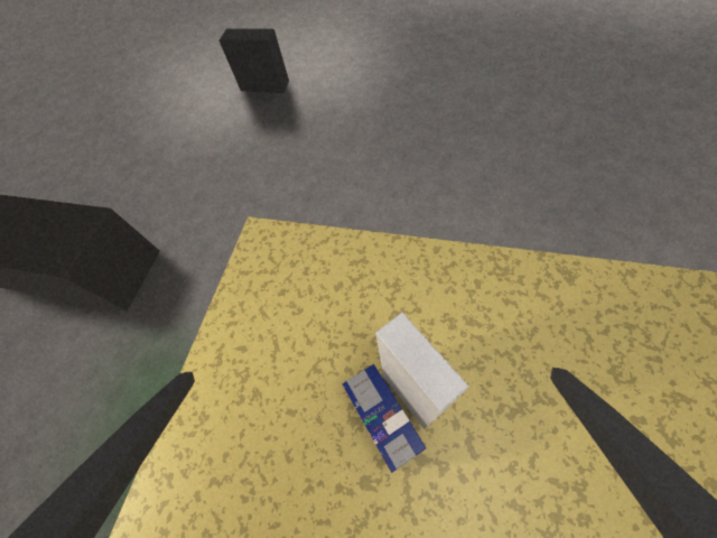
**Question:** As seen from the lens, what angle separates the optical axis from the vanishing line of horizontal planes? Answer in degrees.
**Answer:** 61

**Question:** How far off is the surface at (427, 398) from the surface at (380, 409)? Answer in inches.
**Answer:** 4

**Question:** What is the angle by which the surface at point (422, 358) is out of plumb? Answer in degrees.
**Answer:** 90

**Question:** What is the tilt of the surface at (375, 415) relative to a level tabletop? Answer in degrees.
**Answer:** 0

